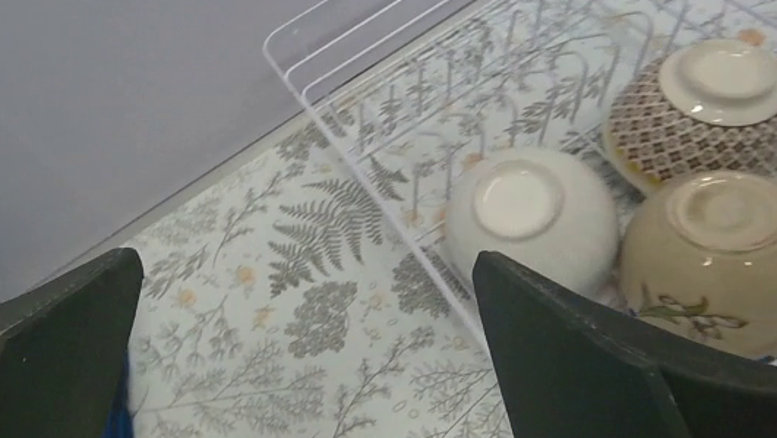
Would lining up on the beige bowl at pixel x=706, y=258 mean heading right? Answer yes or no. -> Yes
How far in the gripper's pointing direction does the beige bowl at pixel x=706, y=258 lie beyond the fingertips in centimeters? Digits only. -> 9.3
